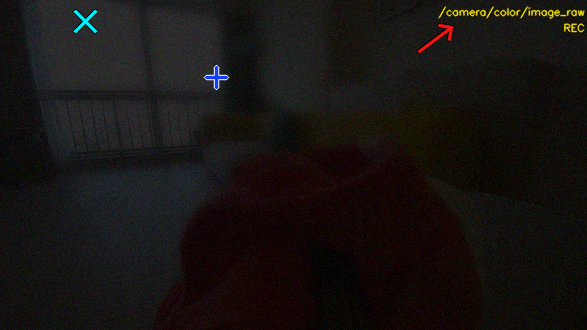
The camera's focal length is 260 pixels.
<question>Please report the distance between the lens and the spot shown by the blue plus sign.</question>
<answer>around 350 cm</answer>
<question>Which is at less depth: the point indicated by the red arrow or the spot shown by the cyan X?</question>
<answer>the point indicated by the red arrow</answer>
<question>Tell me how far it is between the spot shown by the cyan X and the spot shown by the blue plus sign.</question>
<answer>around 149 cm</answer>
